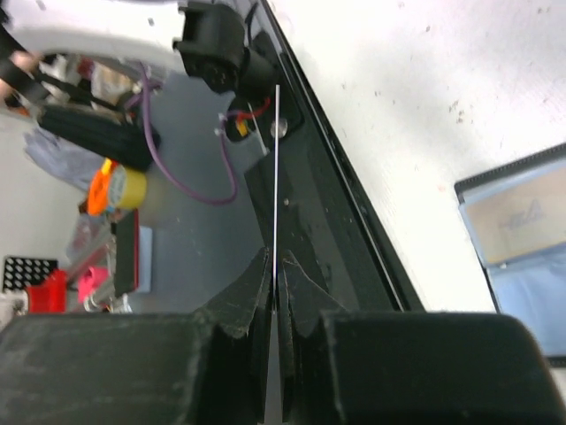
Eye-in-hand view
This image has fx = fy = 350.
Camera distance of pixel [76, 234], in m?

2.328

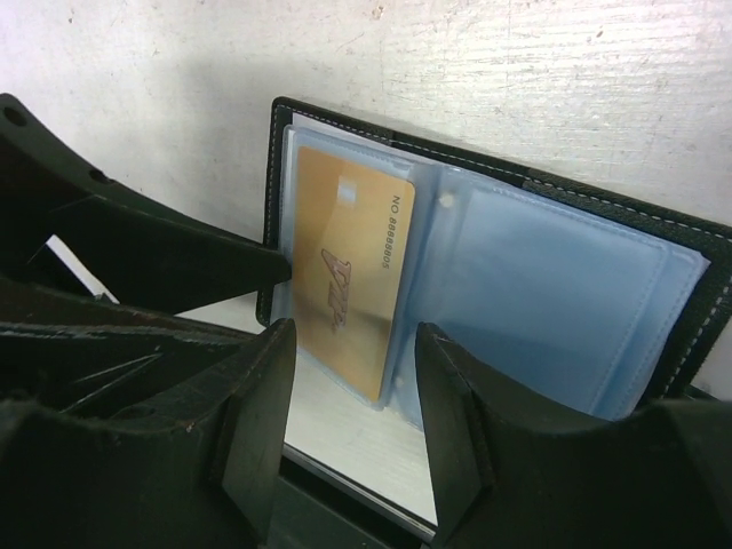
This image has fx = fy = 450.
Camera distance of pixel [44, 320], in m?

0.119

